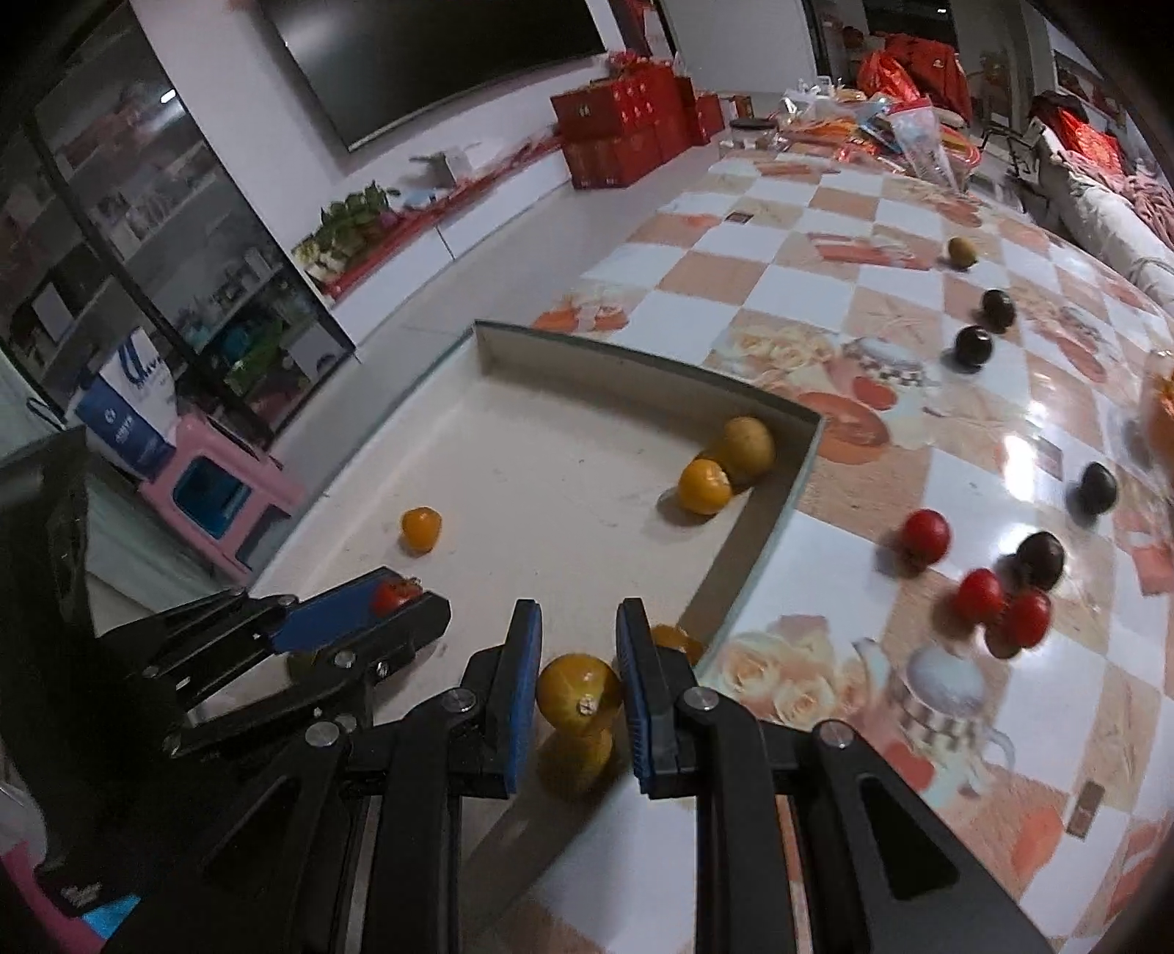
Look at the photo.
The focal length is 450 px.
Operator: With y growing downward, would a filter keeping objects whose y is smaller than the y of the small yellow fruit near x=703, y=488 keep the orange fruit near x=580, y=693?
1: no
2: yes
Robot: 1
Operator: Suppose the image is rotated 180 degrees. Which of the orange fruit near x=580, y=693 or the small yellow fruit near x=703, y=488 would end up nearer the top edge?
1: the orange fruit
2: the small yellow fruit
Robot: 1
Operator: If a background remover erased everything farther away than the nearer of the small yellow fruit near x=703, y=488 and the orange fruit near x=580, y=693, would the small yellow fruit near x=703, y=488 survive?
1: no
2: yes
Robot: 1
